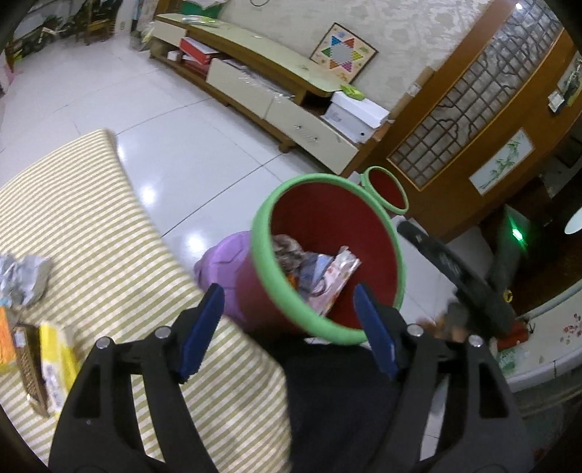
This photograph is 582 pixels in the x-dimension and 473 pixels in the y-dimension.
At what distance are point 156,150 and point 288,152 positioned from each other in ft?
2.164

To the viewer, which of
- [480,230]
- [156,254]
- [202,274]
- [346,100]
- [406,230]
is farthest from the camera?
[480,230]

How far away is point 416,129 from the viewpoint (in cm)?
98.0

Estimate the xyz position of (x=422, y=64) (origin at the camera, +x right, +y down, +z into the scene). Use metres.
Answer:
(0.692, -0.889, 0.769)

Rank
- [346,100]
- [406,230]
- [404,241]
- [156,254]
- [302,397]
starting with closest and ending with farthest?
[302,397], [156,254], [406,230], [346,100], [404,241]

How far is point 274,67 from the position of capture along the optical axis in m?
0.819

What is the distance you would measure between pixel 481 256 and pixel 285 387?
254.6 centimetres

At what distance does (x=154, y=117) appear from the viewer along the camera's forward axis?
0.867m

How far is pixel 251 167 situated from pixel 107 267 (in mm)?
864

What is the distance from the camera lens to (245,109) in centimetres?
105.0

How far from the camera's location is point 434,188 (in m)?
1.128

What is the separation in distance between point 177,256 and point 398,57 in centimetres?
137.9

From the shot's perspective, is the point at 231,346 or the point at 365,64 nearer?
the point at 231,346

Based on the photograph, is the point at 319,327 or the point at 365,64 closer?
the point at 319,327

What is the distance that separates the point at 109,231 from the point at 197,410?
20.0 centimetres

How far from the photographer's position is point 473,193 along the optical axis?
1.007m

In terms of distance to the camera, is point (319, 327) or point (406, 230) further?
point (406, 230)

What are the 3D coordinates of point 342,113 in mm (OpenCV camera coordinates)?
(236, -554, 898)

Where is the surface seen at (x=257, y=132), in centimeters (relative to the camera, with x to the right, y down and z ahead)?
(-17.6, -55.4, 110.8)

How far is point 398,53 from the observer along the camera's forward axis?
795 millimetres

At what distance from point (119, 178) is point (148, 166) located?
0.659 metres

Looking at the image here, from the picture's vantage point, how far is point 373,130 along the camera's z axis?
2.870ft

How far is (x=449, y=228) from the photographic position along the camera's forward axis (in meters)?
1.234
